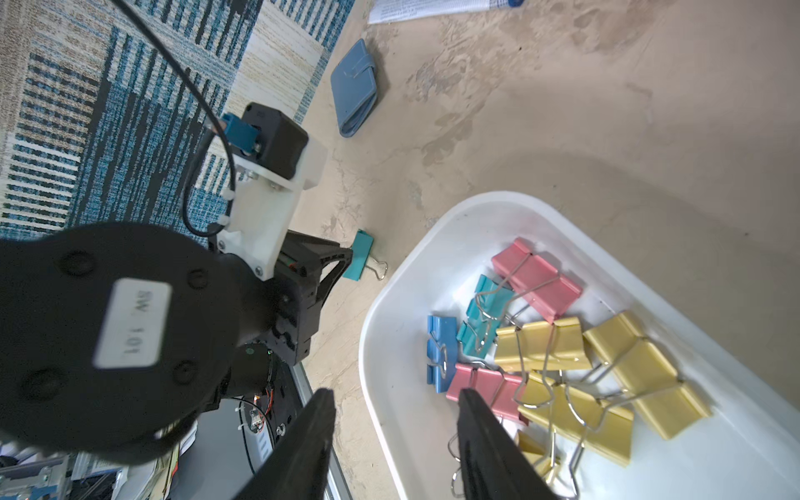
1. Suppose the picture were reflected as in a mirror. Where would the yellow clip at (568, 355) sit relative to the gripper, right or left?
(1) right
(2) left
2
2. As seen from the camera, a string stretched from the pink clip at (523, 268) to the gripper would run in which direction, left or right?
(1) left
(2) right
1
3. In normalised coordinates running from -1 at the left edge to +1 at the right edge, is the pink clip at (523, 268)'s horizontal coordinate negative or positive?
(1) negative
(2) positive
2
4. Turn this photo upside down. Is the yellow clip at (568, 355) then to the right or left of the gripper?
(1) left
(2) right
1
